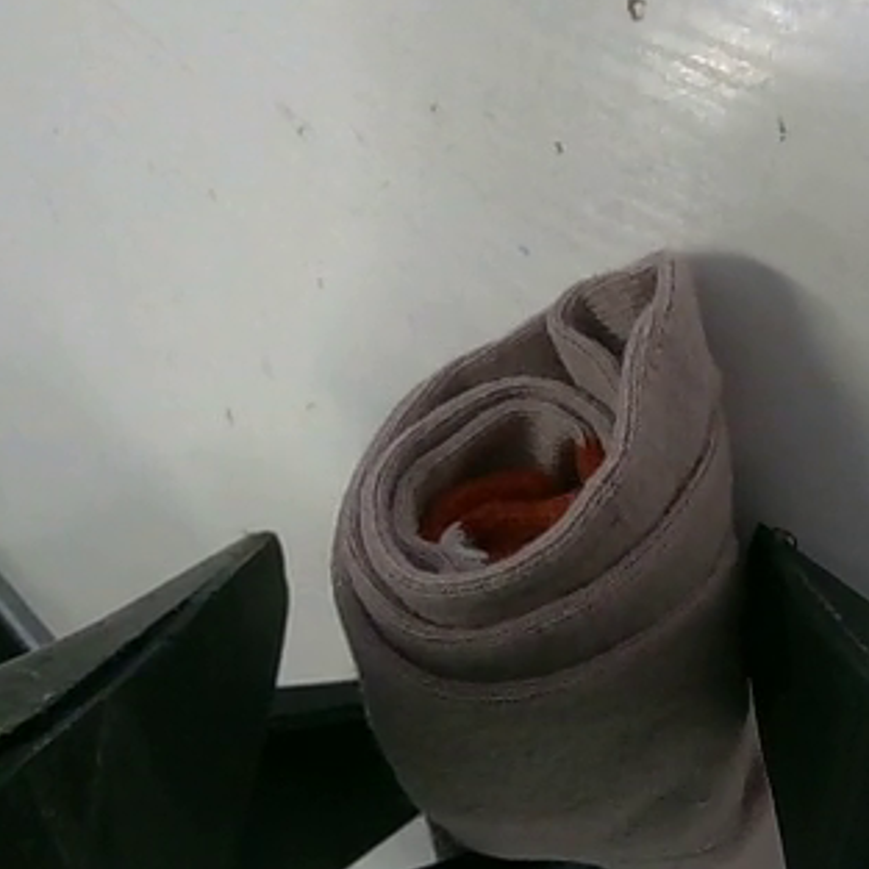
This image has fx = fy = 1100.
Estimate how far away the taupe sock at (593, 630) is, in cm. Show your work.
Physical span ≈ 4.6 cm
Opposite edges: (355, 658), (733, 615)
Span in pixels = √((733 − 355)² + (658 − 615)²) = 380 px
Distance = focal length × physical span ÷ span in pixels = 1100 × 4.6 ÷ 380 = 13.3 cm
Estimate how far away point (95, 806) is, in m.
0.091
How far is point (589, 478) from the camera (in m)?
0.123
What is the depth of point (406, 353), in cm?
18.9
